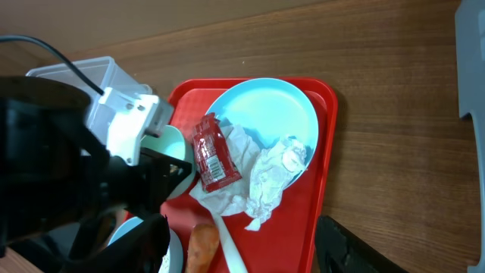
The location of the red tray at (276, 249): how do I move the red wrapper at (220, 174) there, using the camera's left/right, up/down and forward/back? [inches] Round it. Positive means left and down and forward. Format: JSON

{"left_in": -3, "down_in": 3, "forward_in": -1}

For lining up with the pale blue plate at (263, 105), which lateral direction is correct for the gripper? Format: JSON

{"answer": "right"}

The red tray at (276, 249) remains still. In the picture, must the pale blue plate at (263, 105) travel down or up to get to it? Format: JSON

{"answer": "down"}

